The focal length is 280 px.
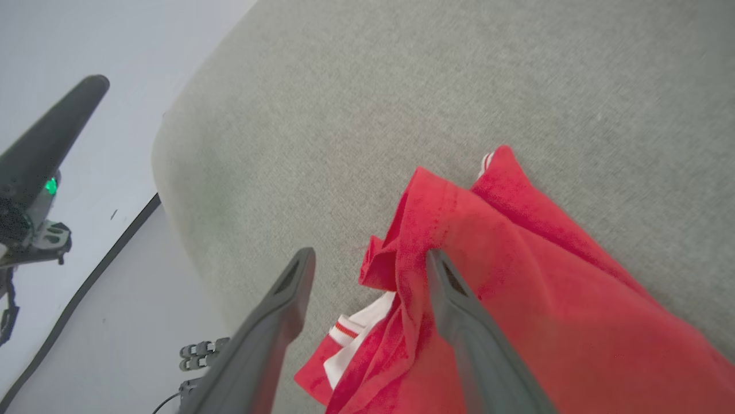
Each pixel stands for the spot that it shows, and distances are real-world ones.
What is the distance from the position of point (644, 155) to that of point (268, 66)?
32.2cm

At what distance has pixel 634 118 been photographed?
15.0 cm

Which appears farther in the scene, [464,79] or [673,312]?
[464,79]

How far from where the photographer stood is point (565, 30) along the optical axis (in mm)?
183

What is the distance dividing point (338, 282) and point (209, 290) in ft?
0.445

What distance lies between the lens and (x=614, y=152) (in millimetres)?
148

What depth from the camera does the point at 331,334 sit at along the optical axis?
0.560 feet

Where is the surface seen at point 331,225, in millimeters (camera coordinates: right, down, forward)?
(-26, 15, 210)

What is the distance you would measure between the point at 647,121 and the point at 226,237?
313mm

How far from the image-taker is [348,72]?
0.248m

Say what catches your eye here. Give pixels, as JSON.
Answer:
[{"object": "garment", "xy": [517, 259]}]

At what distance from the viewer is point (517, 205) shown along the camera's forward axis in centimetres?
15.1

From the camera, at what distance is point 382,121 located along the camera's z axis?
21.6cm

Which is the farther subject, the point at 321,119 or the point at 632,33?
the point at 321,119

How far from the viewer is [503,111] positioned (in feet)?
0.588

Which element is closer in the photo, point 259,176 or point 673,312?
point 673,312

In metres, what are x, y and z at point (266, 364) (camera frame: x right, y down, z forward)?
(-0.023, 0.036, 0.064)

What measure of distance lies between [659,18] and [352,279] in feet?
0.841
